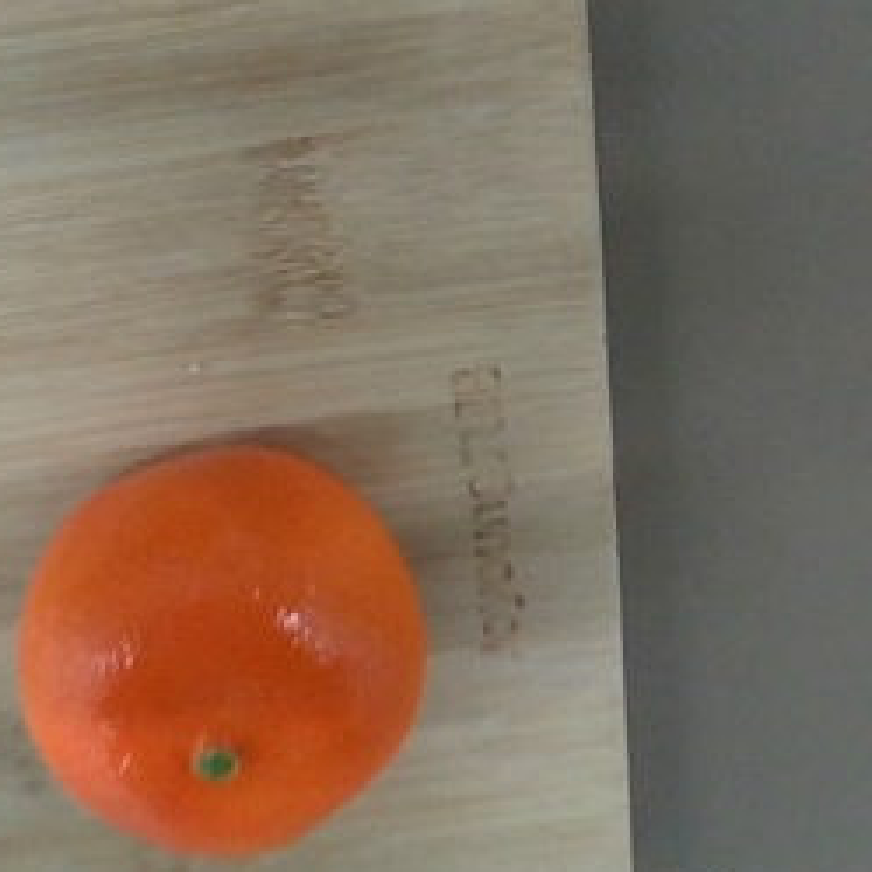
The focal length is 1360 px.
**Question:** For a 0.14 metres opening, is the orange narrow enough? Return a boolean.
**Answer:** True

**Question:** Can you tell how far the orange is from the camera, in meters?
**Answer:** About 0.228 metres.

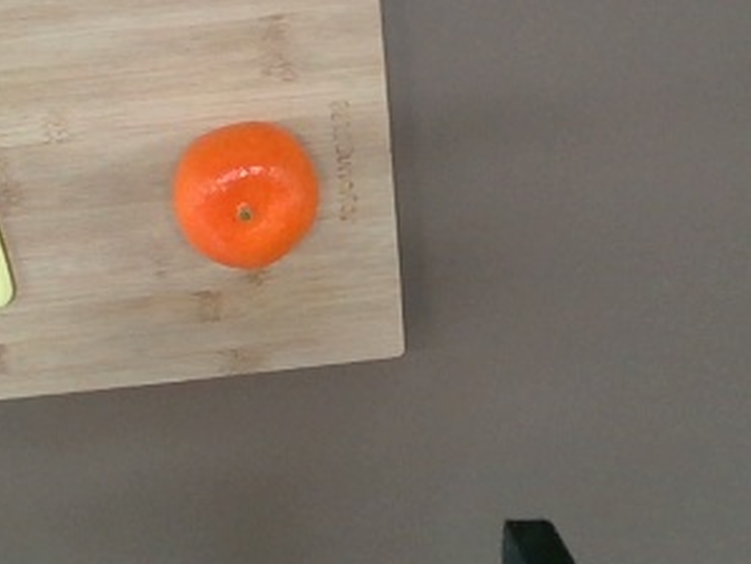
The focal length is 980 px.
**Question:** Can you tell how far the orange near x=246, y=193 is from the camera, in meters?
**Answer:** About 0.482 metres.

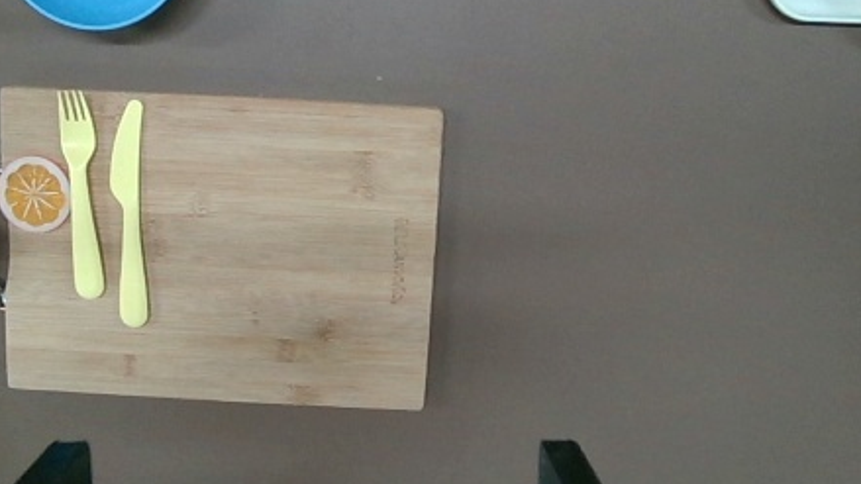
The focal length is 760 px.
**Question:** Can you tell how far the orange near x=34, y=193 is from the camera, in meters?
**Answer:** About 0.566 metres.

